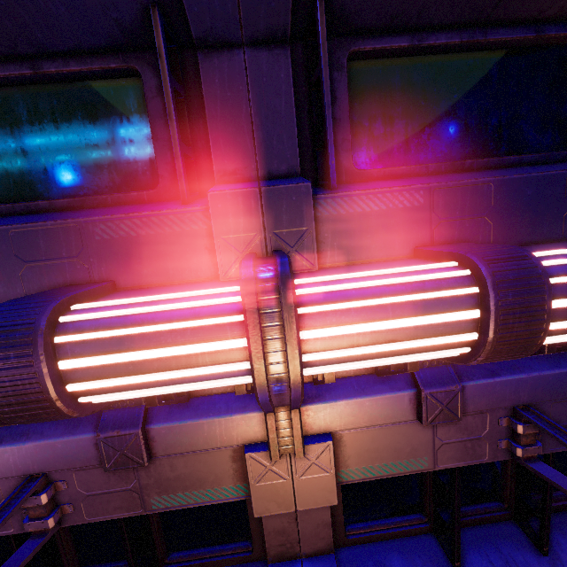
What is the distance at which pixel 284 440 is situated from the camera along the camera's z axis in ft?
8.59

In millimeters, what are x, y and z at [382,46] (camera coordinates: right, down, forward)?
(990, -2374, 2840)

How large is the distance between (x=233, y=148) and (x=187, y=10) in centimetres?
105

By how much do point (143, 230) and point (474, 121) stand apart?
3.71 m

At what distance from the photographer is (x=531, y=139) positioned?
129 inches

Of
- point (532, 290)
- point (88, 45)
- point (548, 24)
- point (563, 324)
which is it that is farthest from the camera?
point (548, 24)

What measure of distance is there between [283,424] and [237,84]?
127 inches

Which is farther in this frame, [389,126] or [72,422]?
[389,126]

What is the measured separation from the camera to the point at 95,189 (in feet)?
9.98

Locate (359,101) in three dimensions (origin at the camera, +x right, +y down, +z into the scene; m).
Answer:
(0.82, -1.98, 3.08)

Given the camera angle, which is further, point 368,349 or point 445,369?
point 445,369

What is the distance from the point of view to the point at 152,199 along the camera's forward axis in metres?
2.93

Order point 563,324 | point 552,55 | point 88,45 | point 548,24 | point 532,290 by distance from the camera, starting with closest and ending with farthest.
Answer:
point 532,290, point 563,324, point 88,45, point 548,24, point 552,55

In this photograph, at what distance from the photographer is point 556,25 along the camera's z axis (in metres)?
2.92

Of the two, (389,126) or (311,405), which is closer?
(311,405)

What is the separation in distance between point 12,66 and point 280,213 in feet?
9.52

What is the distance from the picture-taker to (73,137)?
2945mm

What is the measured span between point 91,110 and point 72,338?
252 cm

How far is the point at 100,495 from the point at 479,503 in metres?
4.95

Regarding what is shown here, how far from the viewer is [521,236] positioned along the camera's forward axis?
8.91 feet

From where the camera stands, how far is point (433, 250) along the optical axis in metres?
2.35

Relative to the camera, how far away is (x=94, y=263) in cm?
249

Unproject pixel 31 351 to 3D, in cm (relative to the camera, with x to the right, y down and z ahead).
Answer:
(-146, 39, 165)
